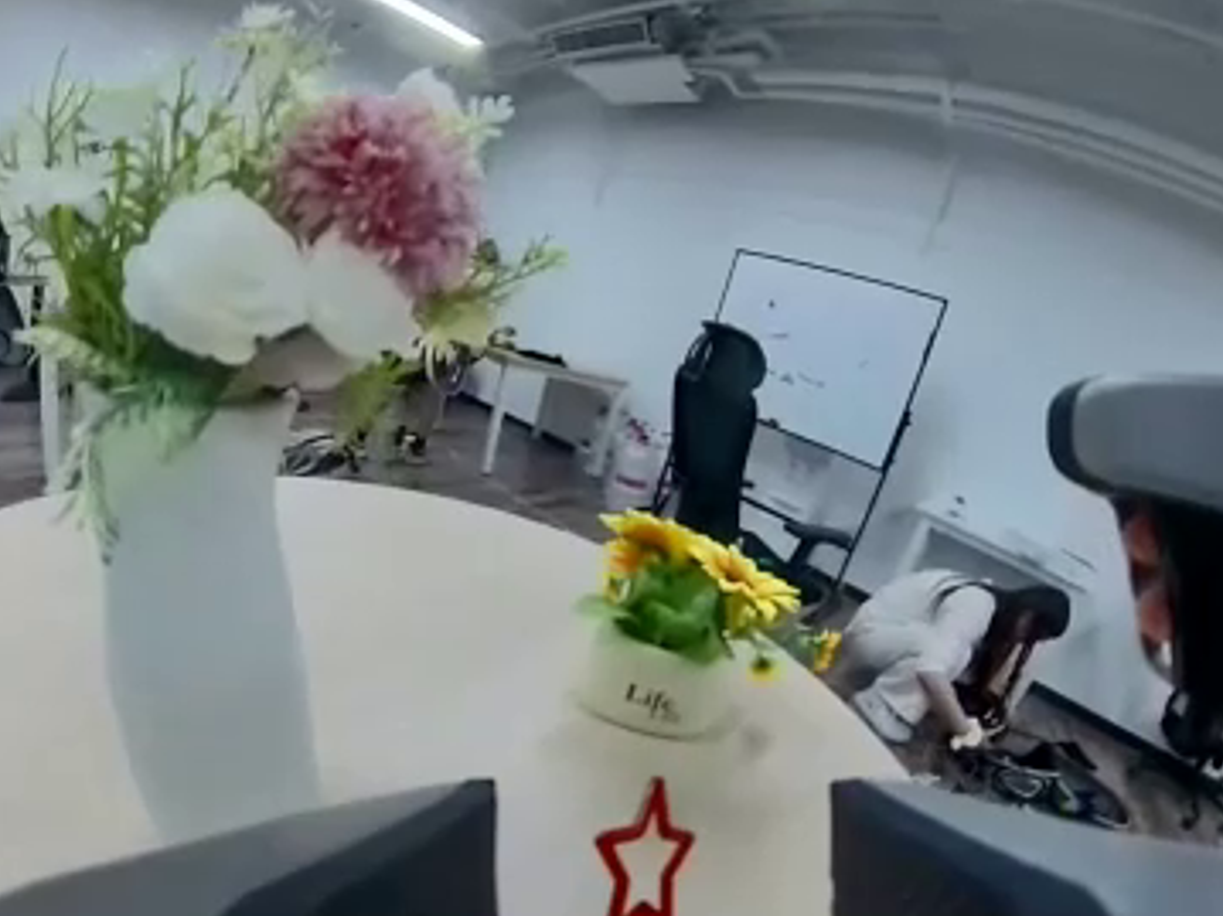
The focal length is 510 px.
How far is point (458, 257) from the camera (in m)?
0.14
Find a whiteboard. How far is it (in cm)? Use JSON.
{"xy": [849, 342], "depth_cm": 237.8}
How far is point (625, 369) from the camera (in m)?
3.55
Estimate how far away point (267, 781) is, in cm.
18.2
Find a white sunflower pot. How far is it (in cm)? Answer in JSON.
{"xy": [635, 686], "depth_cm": 38.1}
